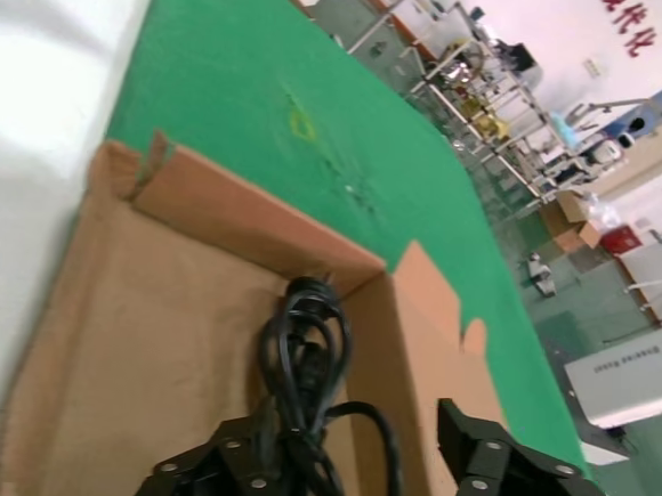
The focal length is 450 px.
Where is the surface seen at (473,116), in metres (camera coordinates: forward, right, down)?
(4.369, 1.388, -1.285)

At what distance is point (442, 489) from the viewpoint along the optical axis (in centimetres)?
25.8

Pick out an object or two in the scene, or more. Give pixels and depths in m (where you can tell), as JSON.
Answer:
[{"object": "box floor", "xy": [130, 347], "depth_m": 0.216}, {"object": "cord", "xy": [307, 334]}]

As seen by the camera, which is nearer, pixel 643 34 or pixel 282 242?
pixel 282 242

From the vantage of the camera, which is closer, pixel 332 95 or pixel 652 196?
pixel 332 95

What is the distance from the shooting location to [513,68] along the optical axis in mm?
4041

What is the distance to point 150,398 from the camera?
0.21m

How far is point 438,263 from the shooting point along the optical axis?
533mm

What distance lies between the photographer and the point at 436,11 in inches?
104.26

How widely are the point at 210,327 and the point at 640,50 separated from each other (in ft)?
20.81

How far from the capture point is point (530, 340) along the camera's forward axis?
604 mm

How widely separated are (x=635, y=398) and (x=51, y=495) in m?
2.32

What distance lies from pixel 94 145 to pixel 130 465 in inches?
7.41

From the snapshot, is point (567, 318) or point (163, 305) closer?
point (163, 305)

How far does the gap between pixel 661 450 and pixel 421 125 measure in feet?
13.72

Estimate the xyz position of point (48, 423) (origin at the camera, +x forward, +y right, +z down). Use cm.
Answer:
(16.4, -10.6, 6.6)

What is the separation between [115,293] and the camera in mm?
223

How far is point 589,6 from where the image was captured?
15.563 ft
